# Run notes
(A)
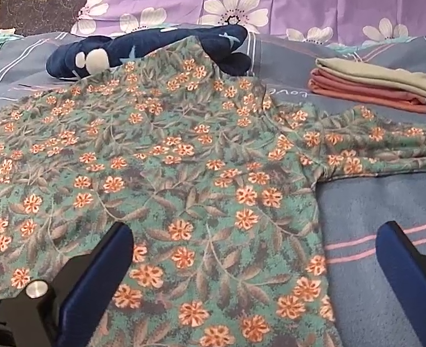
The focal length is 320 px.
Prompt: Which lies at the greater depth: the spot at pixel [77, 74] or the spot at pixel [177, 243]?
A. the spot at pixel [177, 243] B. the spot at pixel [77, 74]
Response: B

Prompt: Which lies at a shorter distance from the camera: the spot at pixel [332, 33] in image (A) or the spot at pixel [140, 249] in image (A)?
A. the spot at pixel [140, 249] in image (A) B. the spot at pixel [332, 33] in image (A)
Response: A

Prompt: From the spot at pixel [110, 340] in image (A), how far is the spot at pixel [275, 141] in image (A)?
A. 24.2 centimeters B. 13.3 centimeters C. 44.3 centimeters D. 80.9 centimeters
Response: A

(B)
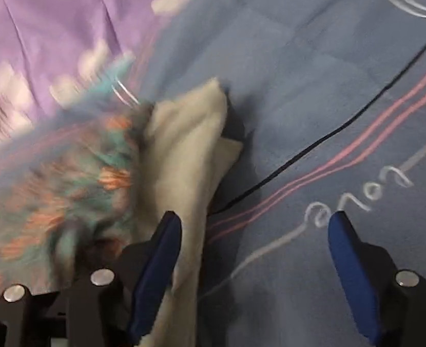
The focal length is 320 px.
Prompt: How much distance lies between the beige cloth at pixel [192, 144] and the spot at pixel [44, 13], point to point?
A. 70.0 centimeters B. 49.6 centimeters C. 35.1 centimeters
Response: A

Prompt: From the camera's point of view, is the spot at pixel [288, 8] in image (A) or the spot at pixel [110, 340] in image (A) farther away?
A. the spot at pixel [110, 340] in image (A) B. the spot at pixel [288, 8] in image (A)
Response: B

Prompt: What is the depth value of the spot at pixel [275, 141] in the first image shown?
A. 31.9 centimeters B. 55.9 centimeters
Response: A

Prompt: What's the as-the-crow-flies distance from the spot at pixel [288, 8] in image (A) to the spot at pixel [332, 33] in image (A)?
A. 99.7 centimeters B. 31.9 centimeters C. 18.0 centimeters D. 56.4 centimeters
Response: C

